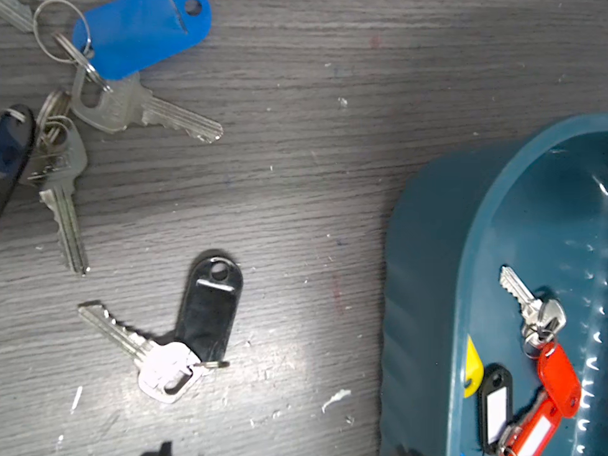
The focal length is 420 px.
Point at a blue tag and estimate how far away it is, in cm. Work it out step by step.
Position in the image: (156, 22)
Endpoints: (92, 49), (208, 2)
Size in the image = sqrt((208 - 92)^2 + (49 - 2)^2) = 125 px
Physical size: about 4.3 cm
Distance from the camera = focal length * physical size / size in the image = 420 * 4.3 / 125 = 14.4 cm
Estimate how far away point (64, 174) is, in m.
0.146
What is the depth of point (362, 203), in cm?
18.5
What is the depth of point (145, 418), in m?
0.173
